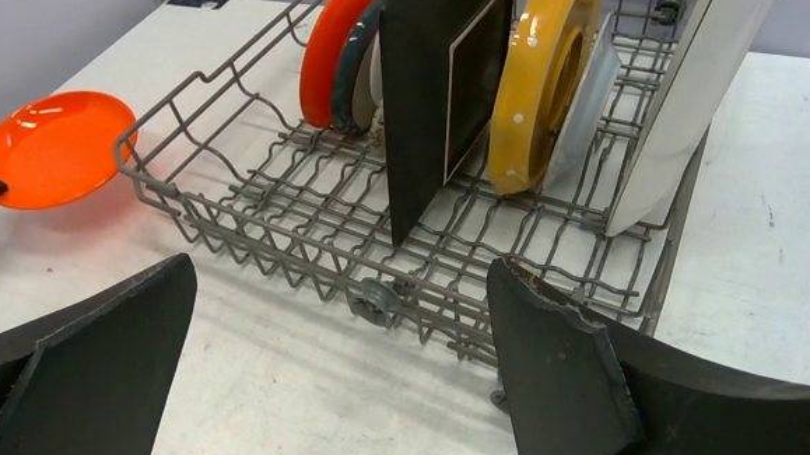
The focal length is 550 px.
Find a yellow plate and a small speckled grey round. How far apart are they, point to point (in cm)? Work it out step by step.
Yellow plate: at (550, 48), depth ≈ 34.8 cm
Small speckled grey round: at (351, 97), depth ≈ 48.8 cm
Offset across the image ≈ 12.9 cm
Depth offset = 48.8 - 34.8 = 14.0 cm
Straight-line distance = √(offset across the image² + depth offset²) = √(12.9² + 14.0²) = 19.0 cm
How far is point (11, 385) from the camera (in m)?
0.07
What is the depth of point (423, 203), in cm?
42.6
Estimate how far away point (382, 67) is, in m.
0.32
